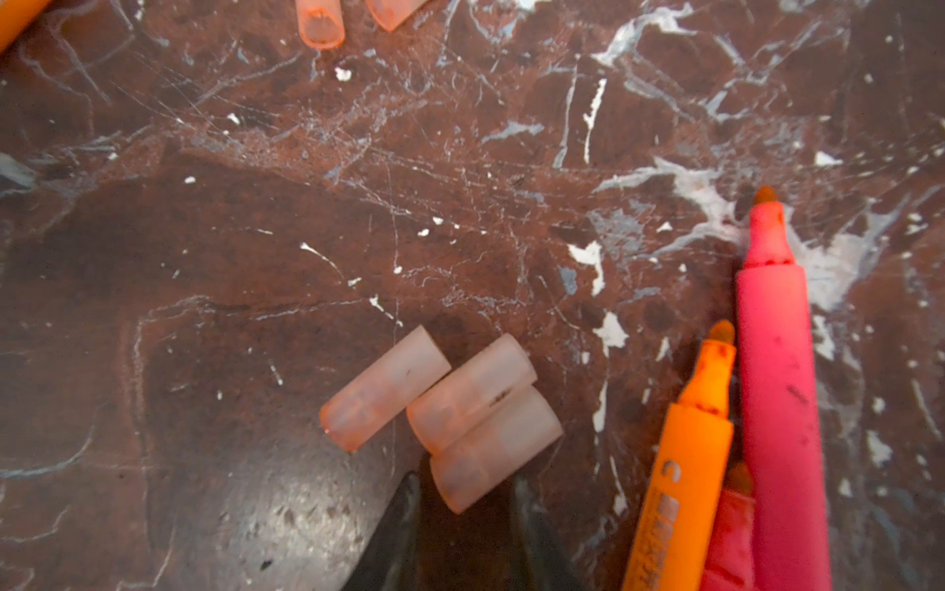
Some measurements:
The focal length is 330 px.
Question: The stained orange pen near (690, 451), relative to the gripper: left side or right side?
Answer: right

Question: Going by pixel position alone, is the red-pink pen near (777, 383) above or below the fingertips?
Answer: above

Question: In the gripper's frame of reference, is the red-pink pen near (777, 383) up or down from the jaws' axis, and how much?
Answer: up 2.8 cm

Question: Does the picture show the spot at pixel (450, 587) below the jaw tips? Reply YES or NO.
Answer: YES

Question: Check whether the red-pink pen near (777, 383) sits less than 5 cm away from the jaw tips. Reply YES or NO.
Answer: NO

